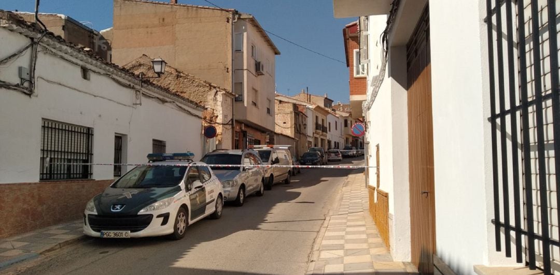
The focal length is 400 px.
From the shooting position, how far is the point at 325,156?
39.4m

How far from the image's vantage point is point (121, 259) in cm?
646

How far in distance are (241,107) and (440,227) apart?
66.7 ft

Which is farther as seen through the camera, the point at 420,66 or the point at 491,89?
the point at 420,66

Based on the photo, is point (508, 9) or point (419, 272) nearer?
point (508, 9)

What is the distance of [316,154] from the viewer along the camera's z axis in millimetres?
33344

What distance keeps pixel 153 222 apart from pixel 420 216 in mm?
4646

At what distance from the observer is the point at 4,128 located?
7.67 meters

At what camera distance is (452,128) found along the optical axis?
9.69ft

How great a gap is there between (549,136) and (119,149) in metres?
11.9

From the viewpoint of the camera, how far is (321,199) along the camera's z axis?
14.5m

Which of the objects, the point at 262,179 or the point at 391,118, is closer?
the point at 391,118

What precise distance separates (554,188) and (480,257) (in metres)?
0.70

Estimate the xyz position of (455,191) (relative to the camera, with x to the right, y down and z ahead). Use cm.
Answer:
(127, 40, 292)

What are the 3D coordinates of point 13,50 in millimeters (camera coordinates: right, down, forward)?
(-5302, -1731, 7965)

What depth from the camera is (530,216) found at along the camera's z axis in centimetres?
193

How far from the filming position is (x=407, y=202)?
5633 mm

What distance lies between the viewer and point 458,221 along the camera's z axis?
2.88 m

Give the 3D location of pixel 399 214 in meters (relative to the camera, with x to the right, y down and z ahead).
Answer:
(1.67, 1.07, 5.61)

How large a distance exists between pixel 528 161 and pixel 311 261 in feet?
16.0

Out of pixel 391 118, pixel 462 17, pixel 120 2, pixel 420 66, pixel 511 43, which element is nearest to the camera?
pixel 511 43

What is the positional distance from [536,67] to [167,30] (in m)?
24.3

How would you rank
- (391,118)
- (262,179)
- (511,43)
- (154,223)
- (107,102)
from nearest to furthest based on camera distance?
(511,43)
(391,118)
(154,223)
(107,102)
(262,179)
